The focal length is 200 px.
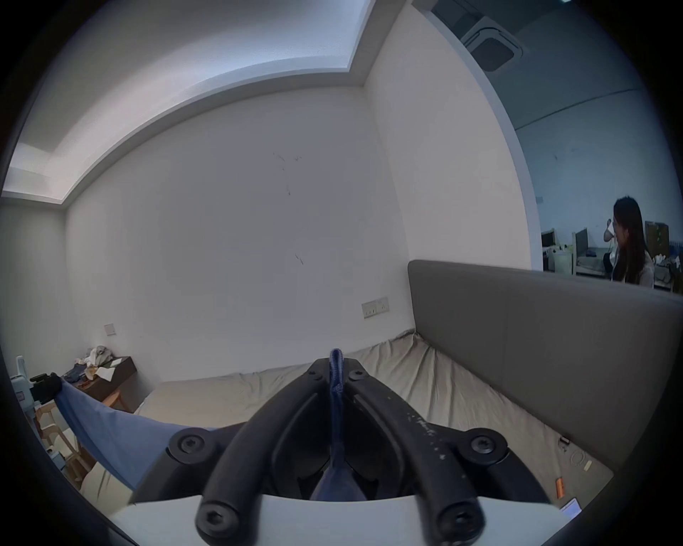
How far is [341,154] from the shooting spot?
1.123 metres

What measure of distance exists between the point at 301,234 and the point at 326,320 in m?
0.535

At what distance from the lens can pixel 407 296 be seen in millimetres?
1288

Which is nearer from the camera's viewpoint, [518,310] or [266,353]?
[518,310]

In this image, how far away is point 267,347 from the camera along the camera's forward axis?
1.153 m

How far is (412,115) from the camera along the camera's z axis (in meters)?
0.783

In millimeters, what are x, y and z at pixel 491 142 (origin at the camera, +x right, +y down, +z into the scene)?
(504, -443, 461)

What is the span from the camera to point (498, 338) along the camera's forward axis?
56.6 cm

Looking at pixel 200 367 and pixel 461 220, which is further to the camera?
pixel 200 367

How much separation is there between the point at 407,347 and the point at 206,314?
4.147 feet

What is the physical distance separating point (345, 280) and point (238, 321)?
70.2 cm

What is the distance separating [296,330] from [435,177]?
1133 mm

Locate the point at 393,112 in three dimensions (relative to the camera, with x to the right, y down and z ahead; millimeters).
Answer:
(304, -946, 913)

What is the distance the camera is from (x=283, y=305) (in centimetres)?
114.9

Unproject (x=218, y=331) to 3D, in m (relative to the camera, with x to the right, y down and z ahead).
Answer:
(-0.777, 0.367, 1.086)

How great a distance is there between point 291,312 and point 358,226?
2.123 ft

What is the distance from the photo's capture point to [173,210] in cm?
95.6

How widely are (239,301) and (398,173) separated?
4.046 feet

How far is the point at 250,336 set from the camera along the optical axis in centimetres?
112.7

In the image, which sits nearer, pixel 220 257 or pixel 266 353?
pixel 220 257

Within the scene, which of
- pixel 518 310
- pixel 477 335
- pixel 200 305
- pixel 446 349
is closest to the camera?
pixel 518 310

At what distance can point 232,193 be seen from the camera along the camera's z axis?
1029mm

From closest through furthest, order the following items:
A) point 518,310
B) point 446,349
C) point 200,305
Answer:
1. point 518,310
2. point 446,349
3. point 200,305
